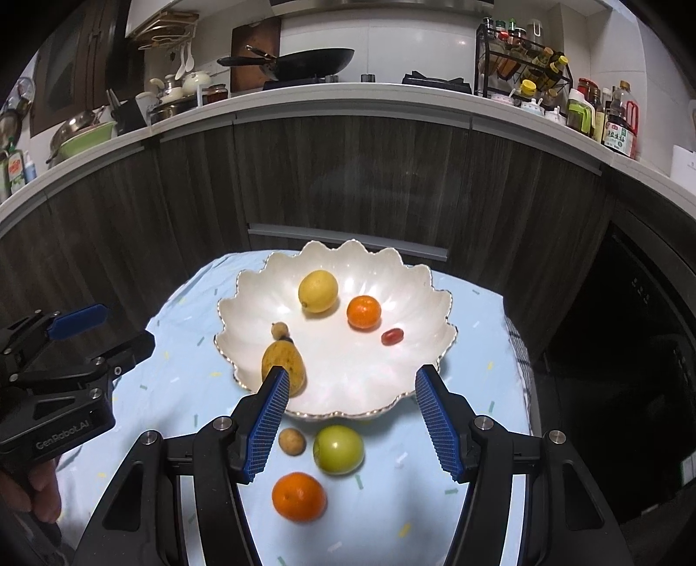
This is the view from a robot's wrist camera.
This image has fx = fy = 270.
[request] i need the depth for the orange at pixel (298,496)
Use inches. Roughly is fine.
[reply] 7 inches
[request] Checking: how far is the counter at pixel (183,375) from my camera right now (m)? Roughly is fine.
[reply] 0.29 meters
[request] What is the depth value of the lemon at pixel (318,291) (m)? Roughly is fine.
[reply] 0.35 meters
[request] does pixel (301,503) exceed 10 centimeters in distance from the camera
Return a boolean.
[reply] true
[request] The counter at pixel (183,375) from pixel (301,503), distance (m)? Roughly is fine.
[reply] 0.23 meters
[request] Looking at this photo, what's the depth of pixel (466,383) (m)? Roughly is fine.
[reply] 0.29 meters
